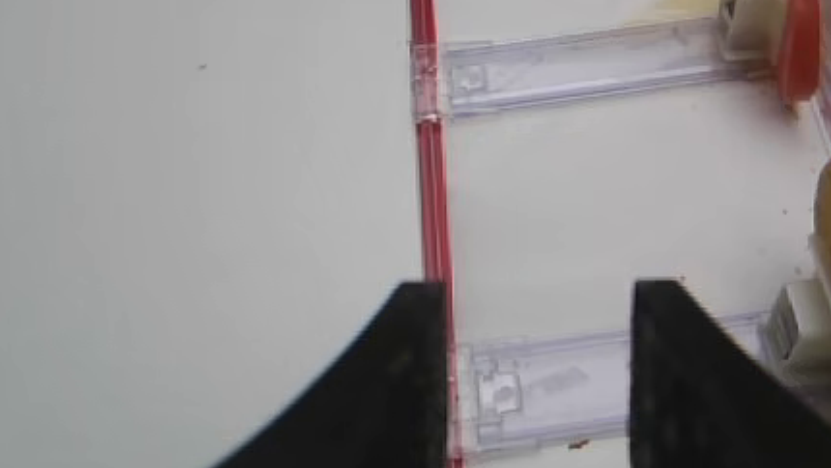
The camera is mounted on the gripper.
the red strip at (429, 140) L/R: left
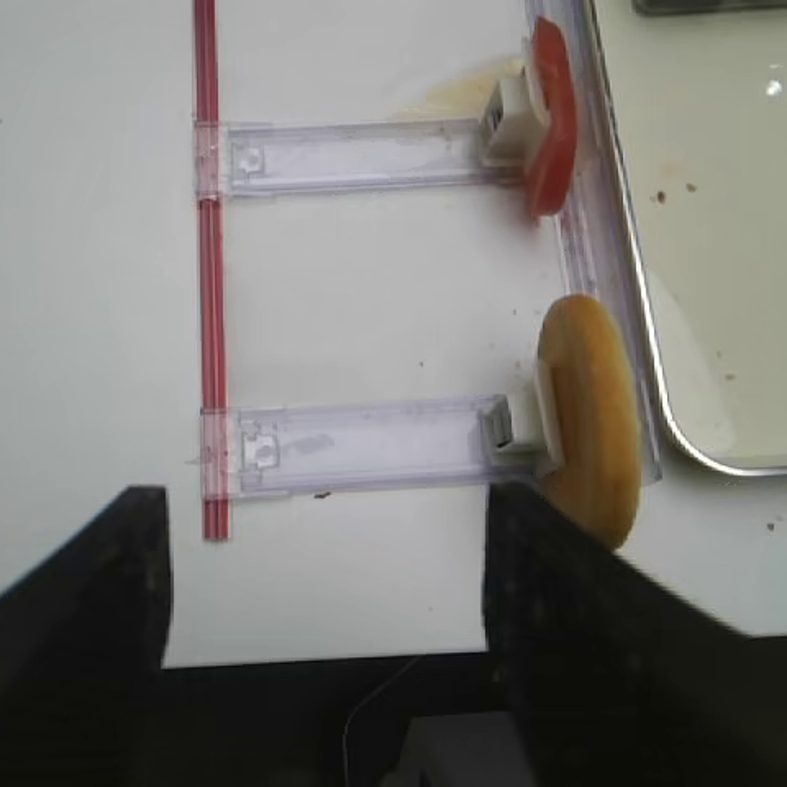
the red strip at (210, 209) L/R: left
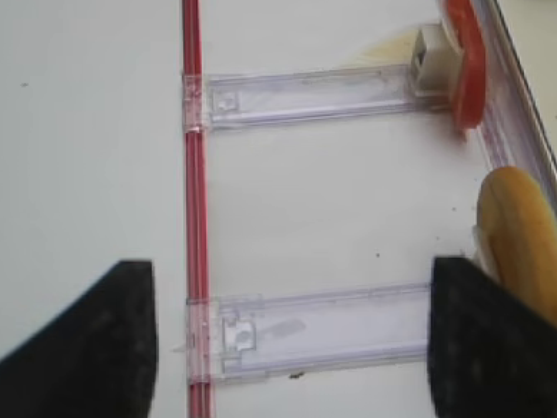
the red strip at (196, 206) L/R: left
